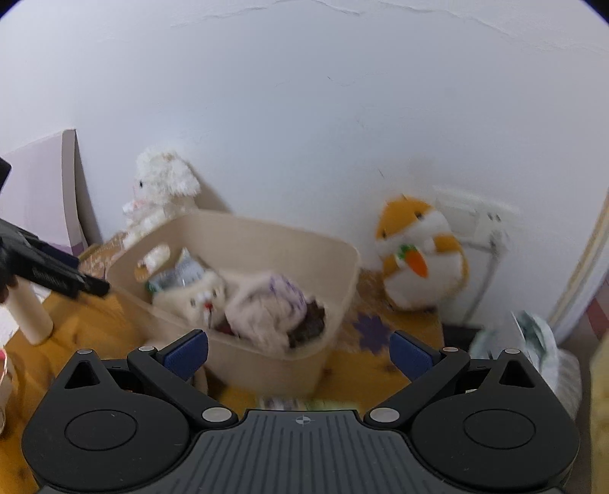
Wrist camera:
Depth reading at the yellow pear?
I can't answer that: there isn't a yellow pear in the photo.

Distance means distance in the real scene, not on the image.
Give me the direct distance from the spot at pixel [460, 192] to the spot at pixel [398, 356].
The spot at pixel [460, 192] and the spot at pixel [398, 356] are 39.3 centimeters apart.

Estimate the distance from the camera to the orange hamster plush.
The distance between the lens and the orange hamster plush is 37.8 centimeters.

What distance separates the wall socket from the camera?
The distance from the camera to the wall socket is 40.9 centimeters.

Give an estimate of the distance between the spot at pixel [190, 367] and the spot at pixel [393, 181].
As the crow flies, the spot at pixel [190, 367] to the spot at pixel [393, 181] is 40.8 centimeters.

